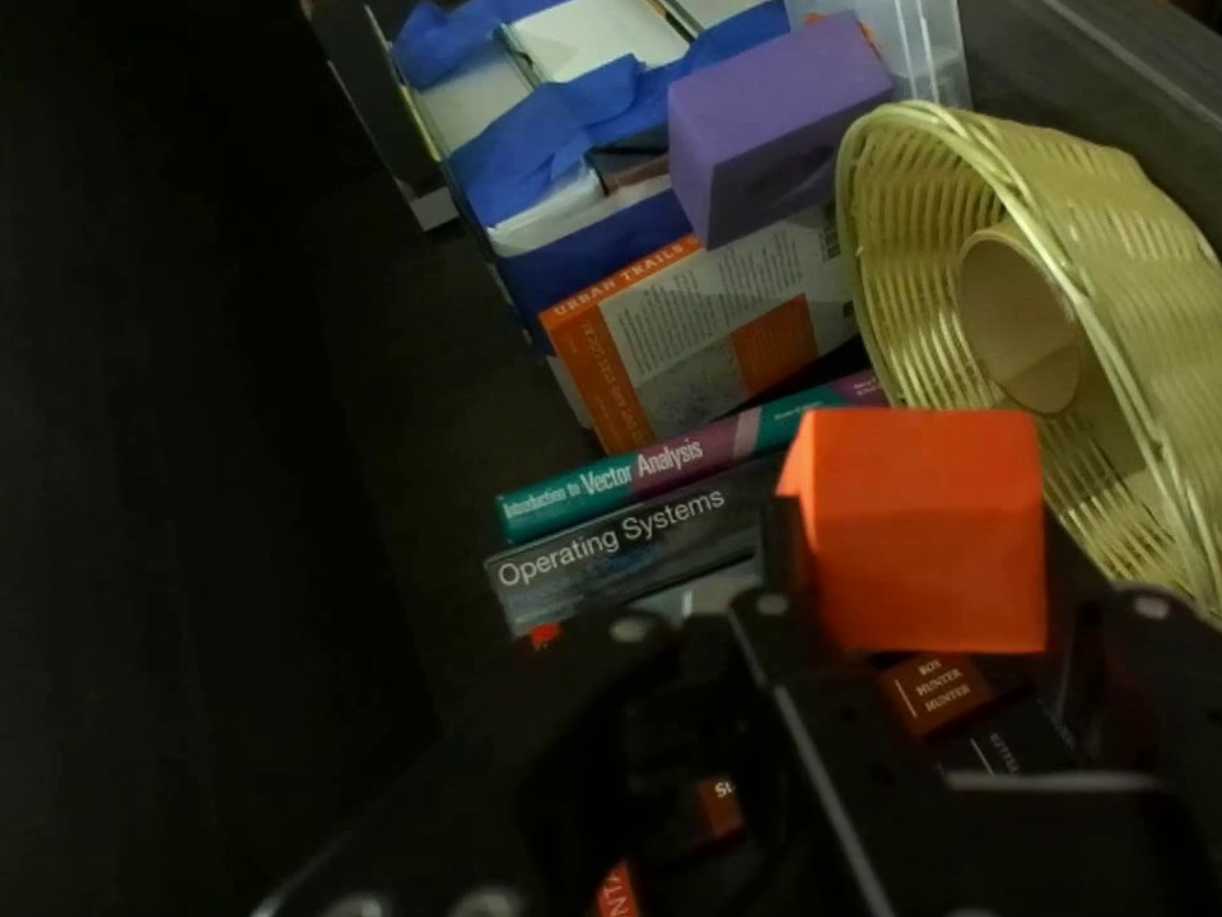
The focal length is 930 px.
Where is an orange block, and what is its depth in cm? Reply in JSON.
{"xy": [929, 522], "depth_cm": 14.8}
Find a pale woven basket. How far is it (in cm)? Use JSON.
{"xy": [1209, 331], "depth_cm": 25.1}
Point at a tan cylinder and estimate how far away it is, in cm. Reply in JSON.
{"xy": [1018, 320], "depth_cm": 33.0}
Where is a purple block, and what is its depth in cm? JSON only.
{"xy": [770, 134], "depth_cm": 32.9}
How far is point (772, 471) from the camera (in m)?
0.405
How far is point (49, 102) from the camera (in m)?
0.427
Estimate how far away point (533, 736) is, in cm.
9.7
